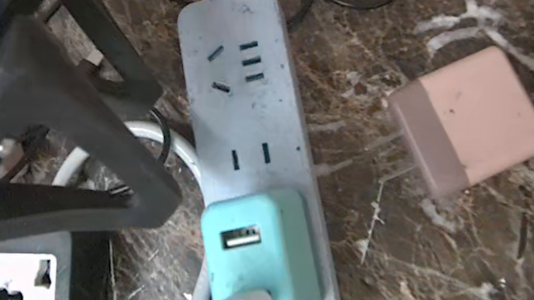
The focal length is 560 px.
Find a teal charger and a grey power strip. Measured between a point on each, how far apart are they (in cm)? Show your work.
Teal charger: at (258, 268), depth: about 16.5 cm
Grey power strip: at (242, 70), depth: about 22.6 cm
Difference in the image plane: about 5.6 cm
Depth difference = 22.6 - 16.5 = 6.1 cm
Distance = sqrt(difference in the image plane^2 + depth difference^2) = sqrt(5.6^2 + 6.1^2) = 8.3 cm
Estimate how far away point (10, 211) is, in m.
0.16
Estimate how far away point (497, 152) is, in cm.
20.1
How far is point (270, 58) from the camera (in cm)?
22.4
